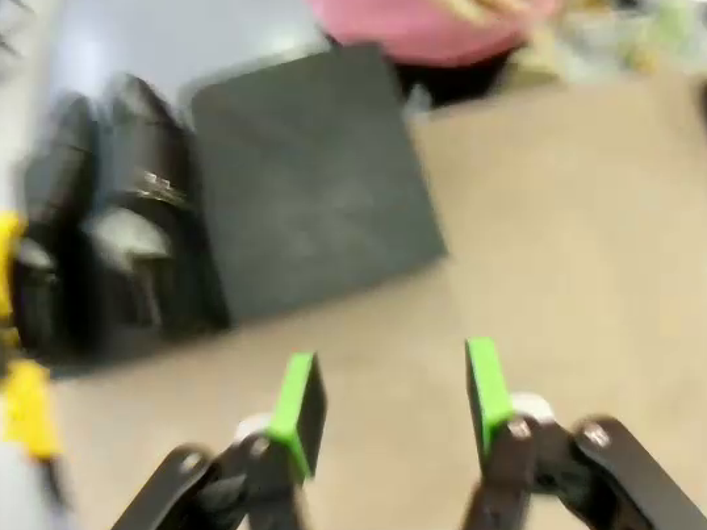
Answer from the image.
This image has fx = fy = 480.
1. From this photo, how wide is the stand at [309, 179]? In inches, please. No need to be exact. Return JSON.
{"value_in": 8}
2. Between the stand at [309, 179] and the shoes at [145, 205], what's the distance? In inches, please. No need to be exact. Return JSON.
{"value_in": 6}
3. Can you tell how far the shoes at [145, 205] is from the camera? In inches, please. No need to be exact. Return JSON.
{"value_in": 13}
